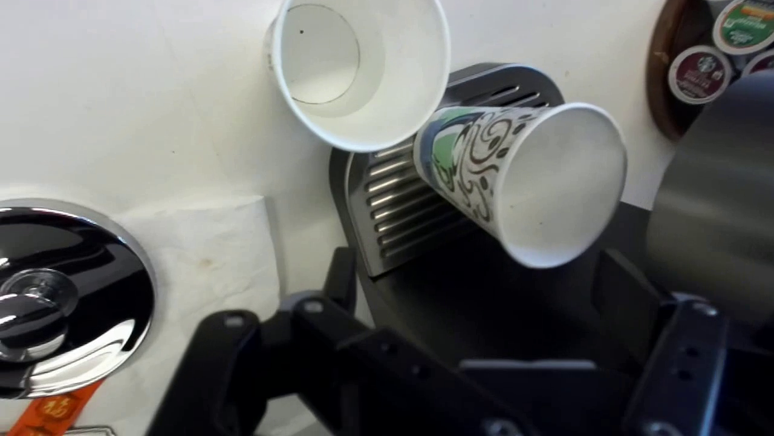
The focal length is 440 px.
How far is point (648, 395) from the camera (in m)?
0.076
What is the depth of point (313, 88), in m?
0.297
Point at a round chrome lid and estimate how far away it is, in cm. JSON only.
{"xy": [76, 273], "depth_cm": 27.2}
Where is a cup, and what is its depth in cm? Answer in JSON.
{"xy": [525, 164], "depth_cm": 25.3}
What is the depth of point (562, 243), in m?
0.252
